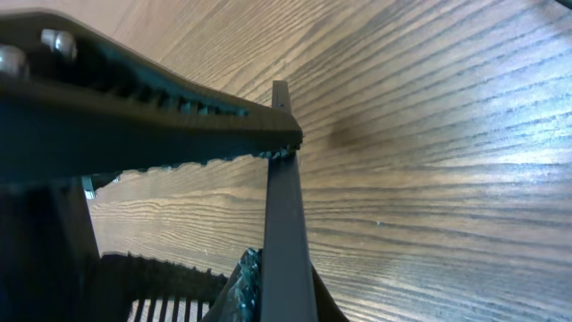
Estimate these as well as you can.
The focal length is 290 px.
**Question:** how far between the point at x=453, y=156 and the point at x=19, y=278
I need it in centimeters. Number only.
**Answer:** 19

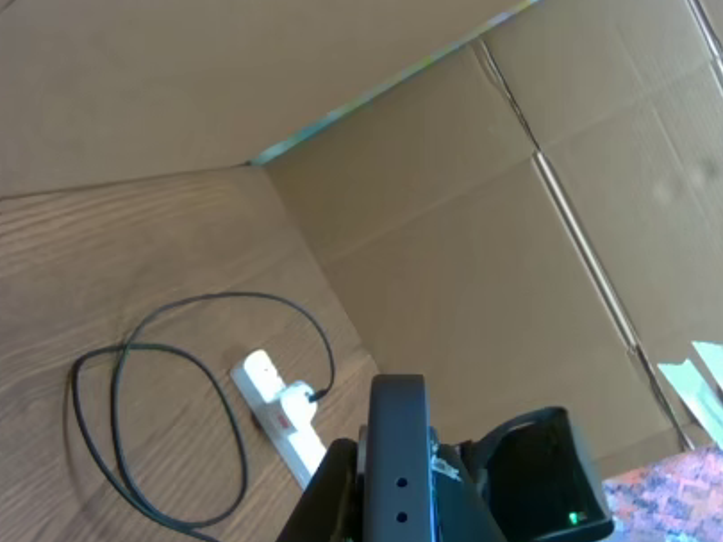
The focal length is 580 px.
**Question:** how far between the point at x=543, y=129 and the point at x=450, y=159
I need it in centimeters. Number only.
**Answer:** 16

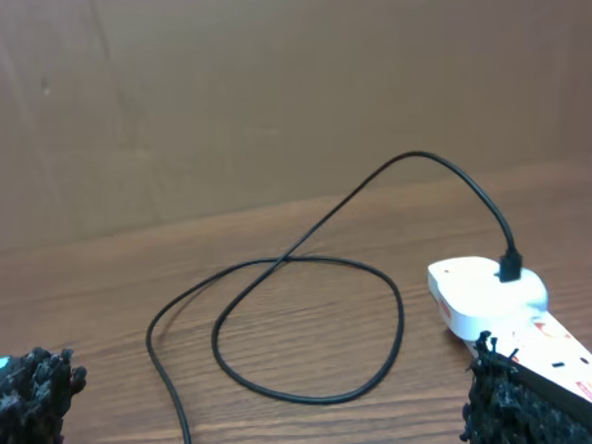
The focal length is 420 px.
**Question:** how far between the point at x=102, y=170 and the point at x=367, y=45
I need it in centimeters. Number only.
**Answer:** 42

